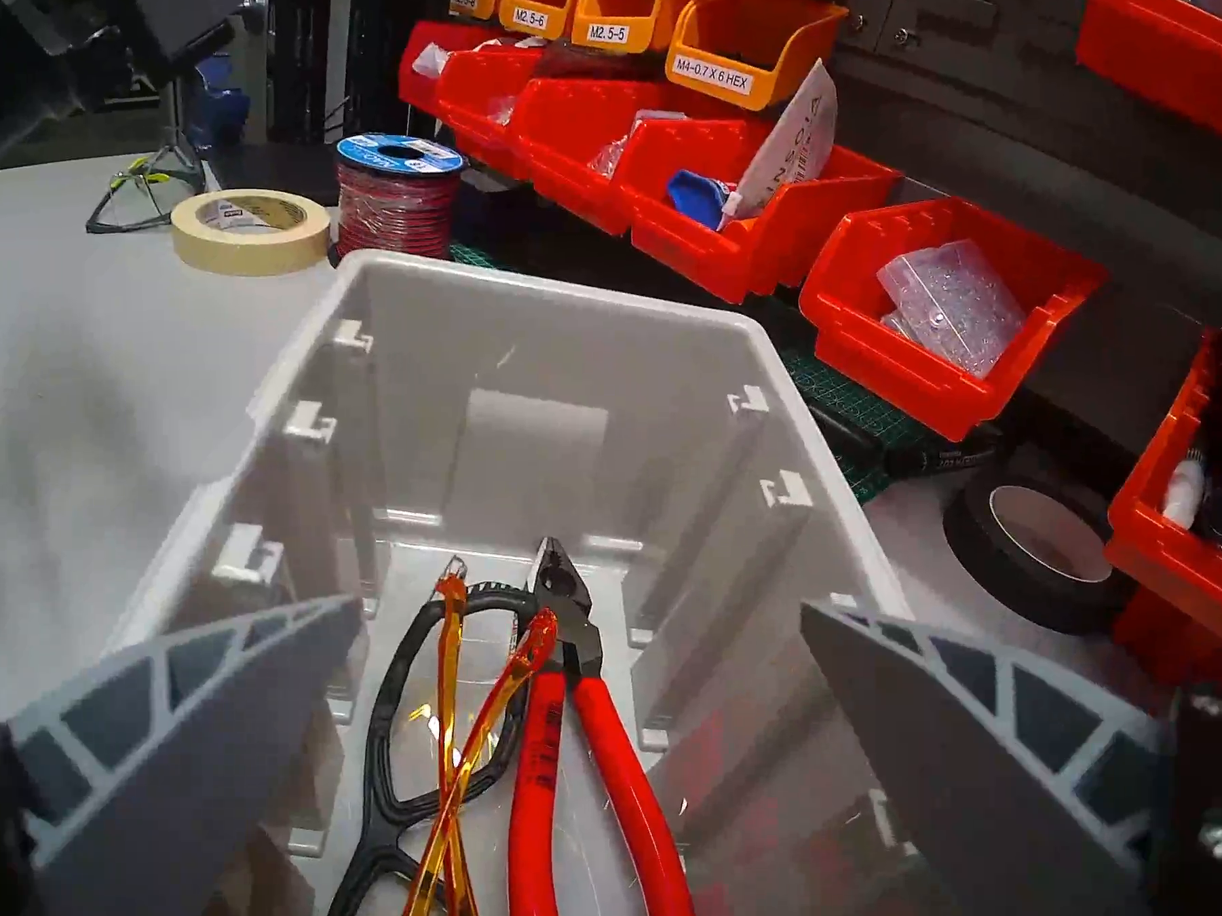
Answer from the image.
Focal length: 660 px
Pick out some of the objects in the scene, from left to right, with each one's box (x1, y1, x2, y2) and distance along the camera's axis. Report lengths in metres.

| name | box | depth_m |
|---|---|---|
| masking tape roll | [170, 189, 330, 276] | 0.474 |
| red plastic bin | [397, 20, 516, 117] | 0.538 |
| red plastic bin | [435, 48, 542, 180] | 0.490 |
| red plastic bin | [512, 78, 733, 237] | 0.440 |
| red plastic bin | [614, 119, 900, 303] | 0.339 |
| red plastic bin | [799, 197, 1106, 441] | 0.312 |
| clear plastic bag | [877, 239, 1025, 378] | 0.313 |
| black tape roll | [943, 470, 1133, 635] | 0.337 |

